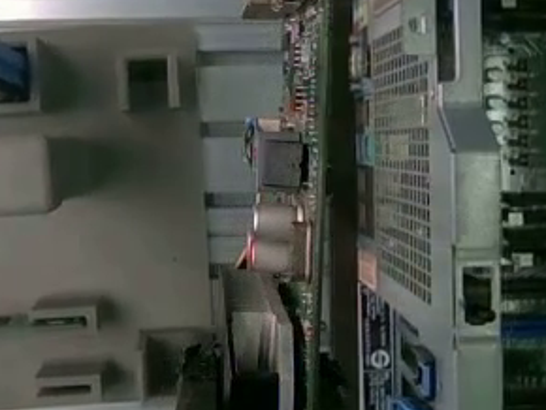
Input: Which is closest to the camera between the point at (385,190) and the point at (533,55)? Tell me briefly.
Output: I'd say the point at (385,190).
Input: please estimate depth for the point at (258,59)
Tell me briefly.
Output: 41.5 cm, roughly.
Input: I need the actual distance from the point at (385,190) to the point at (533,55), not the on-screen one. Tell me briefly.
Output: Close to 12.9 cm.
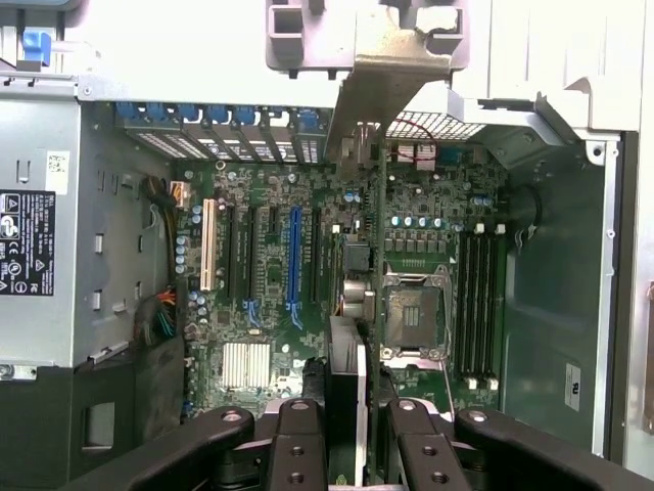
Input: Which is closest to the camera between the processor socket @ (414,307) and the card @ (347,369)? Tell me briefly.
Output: I'd say the card.
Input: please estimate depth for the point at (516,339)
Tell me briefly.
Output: 37.0 cm, roughly.
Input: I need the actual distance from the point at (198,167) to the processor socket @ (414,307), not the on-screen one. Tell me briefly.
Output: Close to 24.9 cm.
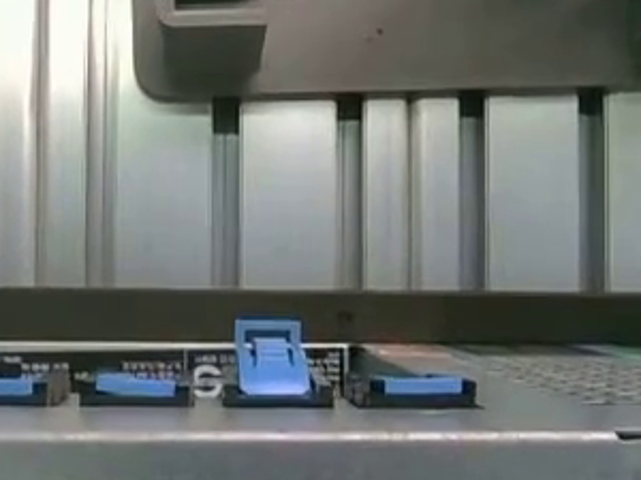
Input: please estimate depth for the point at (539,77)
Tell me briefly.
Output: 28.1 cm, roughly.
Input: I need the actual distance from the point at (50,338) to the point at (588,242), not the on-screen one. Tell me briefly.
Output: Close to 17.5 cm.
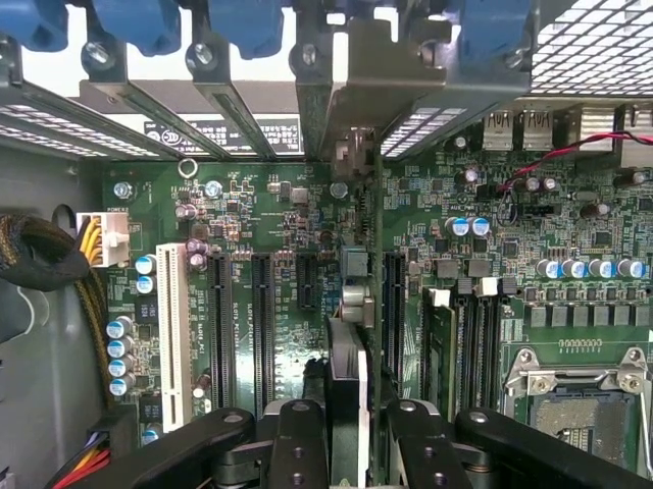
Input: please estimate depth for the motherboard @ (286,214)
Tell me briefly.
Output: 18.9 cm, roughly.
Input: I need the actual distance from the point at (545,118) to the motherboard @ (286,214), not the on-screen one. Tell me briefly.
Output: Close to 12.2 cm.
